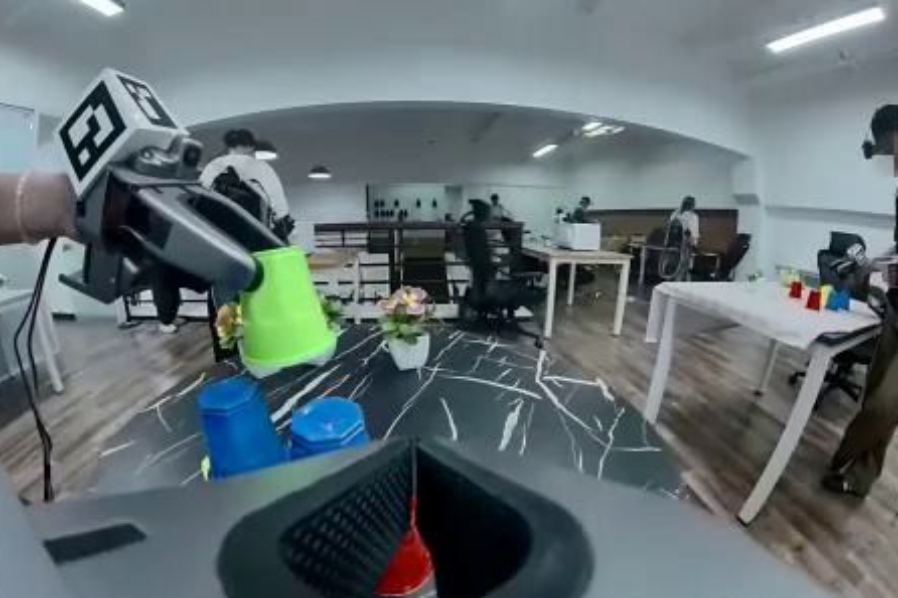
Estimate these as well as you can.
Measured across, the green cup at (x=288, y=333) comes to five centimetres.
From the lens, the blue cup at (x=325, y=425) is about seventeen centimetres away.
